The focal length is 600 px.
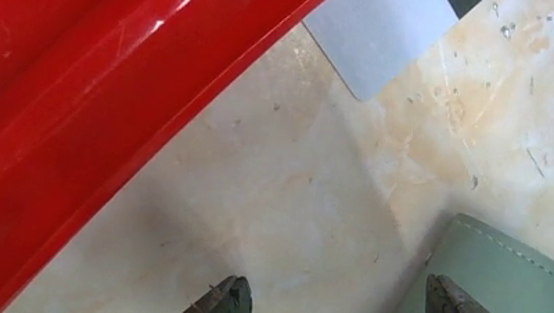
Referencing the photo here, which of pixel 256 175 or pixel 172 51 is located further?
pixel 256 175

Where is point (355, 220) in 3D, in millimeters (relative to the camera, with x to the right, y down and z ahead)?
(21, 18, 160)

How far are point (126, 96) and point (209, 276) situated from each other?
0.212 ft

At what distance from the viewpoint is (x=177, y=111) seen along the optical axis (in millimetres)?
109

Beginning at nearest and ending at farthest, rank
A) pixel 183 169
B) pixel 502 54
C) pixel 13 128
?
pixel 13 128 < pixel 183 169 < pixel 502 54

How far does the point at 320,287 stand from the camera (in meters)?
0.160

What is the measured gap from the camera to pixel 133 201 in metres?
0.143

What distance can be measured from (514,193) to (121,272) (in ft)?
0.372

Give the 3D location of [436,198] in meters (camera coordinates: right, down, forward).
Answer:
(0.046, 0.012, 0.166)

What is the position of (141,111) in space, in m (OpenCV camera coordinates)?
(-0.022, -0.007, 0.104)

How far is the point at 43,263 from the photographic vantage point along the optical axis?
108mm

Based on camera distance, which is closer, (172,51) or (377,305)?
(172,51)

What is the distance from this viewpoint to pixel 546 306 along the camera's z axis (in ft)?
0.516

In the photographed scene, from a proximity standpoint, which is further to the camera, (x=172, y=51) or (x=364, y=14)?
(x=364, y=14)

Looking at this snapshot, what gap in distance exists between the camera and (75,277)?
0.464 feet

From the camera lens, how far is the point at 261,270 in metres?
0.154

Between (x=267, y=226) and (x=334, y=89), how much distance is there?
0.039 m

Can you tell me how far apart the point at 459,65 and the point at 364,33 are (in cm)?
3.0

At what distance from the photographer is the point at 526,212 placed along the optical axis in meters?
0.176

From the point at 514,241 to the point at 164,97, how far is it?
110 mm

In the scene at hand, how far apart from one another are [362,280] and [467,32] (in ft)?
0.242

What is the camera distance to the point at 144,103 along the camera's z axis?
0.103 metres

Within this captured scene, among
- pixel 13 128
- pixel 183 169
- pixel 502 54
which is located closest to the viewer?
pixel 13 128
